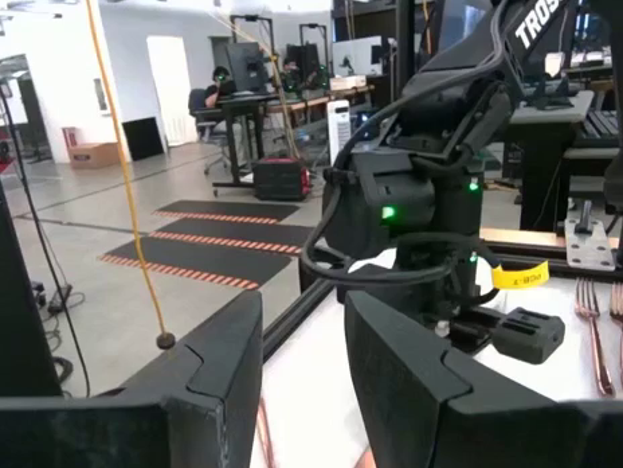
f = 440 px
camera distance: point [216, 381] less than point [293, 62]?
yes
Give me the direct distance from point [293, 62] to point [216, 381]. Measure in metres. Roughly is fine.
4.8 meters
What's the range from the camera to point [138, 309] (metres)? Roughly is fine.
2.3 meters
